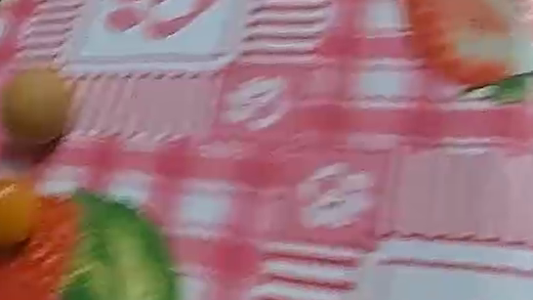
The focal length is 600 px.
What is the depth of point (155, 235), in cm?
17.8
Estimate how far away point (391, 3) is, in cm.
17.9
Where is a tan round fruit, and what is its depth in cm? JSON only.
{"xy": [37, 98], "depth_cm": 19.7}
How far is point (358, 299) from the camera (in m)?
0.14
